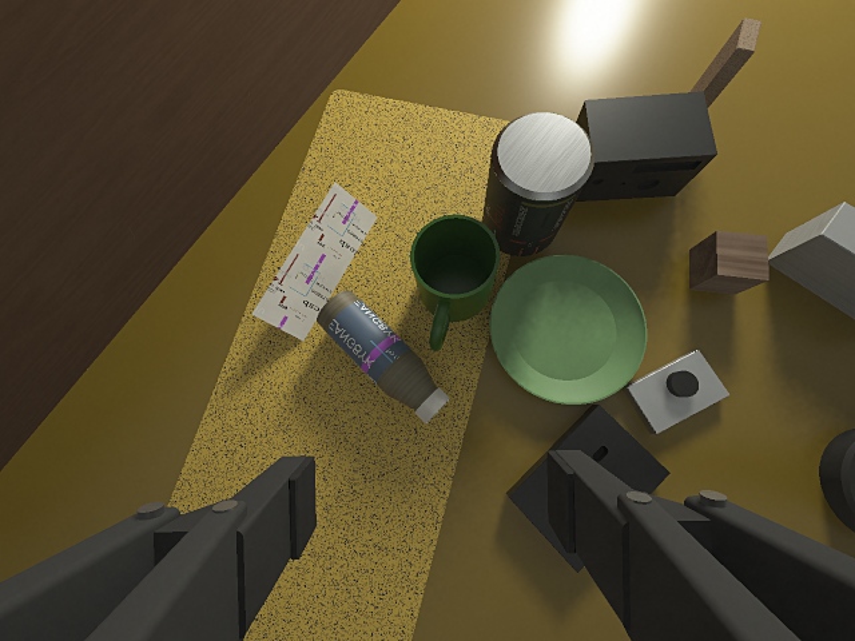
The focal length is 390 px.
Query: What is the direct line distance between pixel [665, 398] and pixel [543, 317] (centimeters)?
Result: 12 centimetres
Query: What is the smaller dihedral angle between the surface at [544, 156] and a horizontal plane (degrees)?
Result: 0°
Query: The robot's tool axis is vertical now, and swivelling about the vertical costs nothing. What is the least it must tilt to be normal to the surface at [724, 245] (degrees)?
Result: 1°
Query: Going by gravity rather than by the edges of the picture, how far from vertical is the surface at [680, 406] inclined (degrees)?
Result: 90°
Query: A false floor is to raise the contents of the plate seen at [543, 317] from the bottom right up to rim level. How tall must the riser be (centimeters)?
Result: 1 centimetre
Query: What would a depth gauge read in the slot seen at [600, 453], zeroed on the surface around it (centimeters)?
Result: 1 centimetre
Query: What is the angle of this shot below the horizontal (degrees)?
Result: 76°
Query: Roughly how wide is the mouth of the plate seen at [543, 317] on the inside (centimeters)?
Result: 13 centimetres
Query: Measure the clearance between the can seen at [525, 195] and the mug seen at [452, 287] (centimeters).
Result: 2 centimetres
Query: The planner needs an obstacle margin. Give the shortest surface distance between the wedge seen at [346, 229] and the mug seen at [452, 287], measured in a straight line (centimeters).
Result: 7 centimetres
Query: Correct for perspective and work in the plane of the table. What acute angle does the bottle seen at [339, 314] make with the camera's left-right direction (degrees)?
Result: 45°
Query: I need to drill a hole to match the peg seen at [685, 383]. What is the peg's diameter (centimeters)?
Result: 2 centimetres
